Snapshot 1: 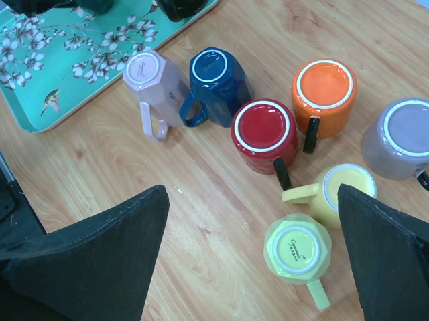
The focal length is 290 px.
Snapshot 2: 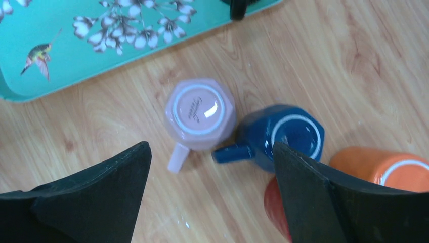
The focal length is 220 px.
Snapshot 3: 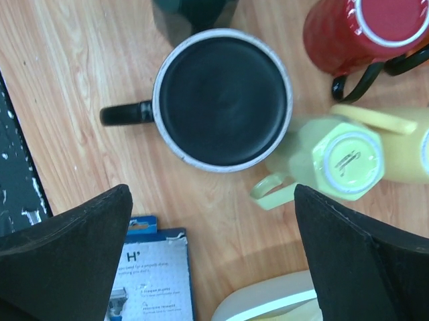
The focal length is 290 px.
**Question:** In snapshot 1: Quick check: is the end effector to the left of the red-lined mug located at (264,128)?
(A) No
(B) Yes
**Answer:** B

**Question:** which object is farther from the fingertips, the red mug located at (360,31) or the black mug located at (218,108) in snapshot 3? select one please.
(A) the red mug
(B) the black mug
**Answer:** A

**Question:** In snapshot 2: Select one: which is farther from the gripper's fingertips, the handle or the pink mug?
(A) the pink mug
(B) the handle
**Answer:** B

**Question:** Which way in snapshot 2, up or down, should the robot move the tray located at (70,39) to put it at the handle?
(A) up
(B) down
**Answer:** B

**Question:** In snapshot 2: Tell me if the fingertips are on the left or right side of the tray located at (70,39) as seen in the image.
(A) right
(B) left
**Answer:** A

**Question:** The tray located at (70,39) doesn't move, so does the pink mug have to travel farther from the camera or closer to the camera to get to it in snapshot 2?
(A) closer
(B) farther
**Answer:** B

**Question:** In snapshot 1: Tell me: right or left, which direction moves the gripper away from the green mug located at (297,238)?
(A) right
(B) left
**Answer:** B

